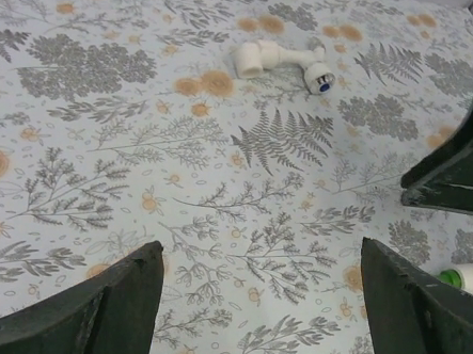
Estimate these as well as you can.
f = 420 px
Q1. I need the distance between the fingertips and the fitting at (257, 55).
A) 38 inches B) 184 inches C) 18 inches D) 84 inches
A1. C

